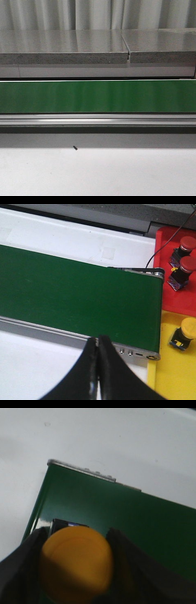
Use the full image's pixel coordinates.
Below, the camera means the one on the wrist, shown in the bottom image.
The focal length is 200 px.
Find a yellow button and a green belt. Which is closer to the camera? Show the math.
Yellow button: at (76, 567), depth ≈ 10.2 cm
Green belt: at (129, 522), depth ≈ 22.4 cm
Comparison: 10.2 < 22.4
Closer to the camera: yellow button
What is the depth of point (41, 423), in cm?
30.6
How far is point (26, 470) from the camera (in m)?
0.29
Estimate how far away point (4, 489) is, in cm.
28.0
